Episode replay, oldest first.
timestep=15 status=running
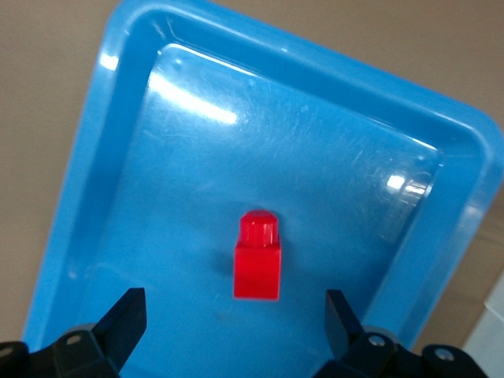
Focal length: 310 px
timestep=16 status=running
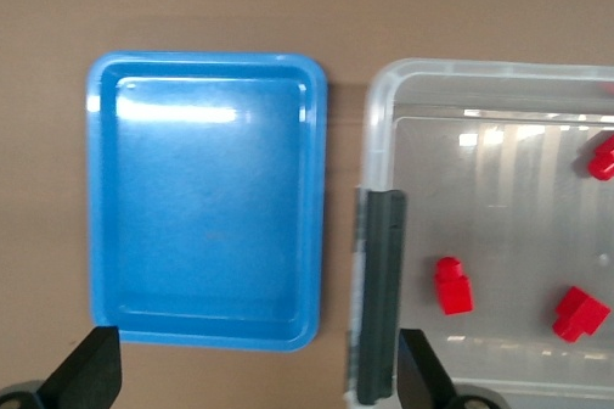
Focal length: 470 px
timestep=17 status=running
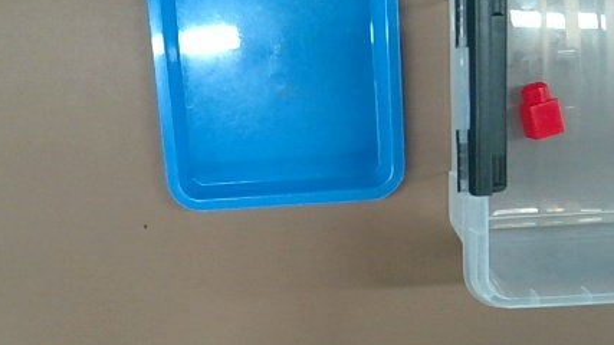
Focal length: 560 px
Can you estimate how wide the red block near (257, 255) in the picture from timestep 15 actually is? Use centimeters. 3.1 centimeters
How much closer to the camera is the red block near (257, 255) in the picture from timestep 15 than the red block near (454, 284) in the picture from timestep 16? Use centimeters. 30.9 centimeters
